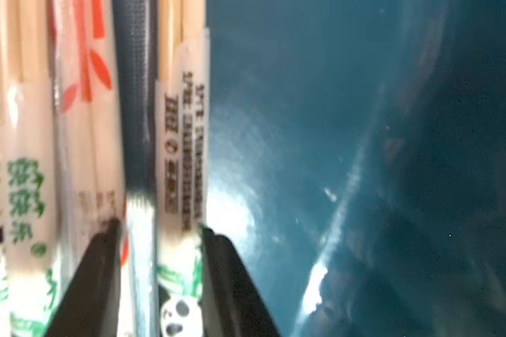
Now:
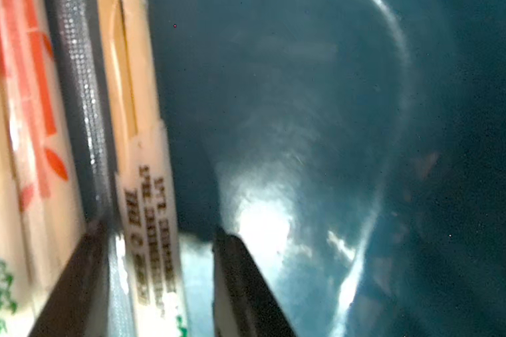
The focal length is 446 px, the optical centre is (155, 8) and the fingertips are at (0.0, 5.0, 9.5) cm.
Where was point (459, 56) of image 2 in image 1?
out of view
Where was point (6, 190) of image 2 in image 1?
[44, 89]
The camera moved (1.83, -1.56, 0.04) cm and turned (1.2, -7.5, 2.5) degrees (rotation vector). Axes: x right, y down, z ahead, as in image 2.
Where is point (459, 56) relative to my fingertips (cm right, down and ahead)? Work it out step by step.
Same point in image 1: out of view, so can't triangulate
Depth by eye: about 8.7 cm
Right of the camera = (x - centre x) * depth / focal length = (459 - 155) * 8.7 / 446 = 5.9 cm
Down from the camera = (y - centre y) * depth / focal length = (56 - 8) * 8.7 / 446 = 0.9 cm
Offset = (right, down, depth) - fingertips = (5.9, 0.9, 8.7) - (0.0, 5.0, 9.5) = (5.9, -4.1, -0.8) cm
Is that point where the fingertips would close? no
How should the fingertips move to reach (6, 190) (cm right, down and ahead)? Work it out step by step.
Same point in image 1: (44, 89)
Lens distortion: small
Without the rotation = (44, 89) rotated by (-1.2, 7.5, -2.5) degrees = (108, 100)
Shift in x = 108 - 6 = 102 px
Pixels from centre = 108 - 155 = -47 px
Depth = (focal length * move right - pixels from centre * move ahead) / shift = (446 * 1.83 - (-47) * 0.04) / 102 = (816.18 - (-1.88)) / 102 = 818.06 / 102 = 8.0 cm
Right of the camera: about -2.7 cm
Down from the camera: about 3.1 cm
Offset = (right, down, depth) - fingertips = (-2.7, 3.1, 8.0) - (0.0, 5.0, 9.5) = (-2.7, -1.9, -1.5) cm
Is that point where the fingertips would close? no
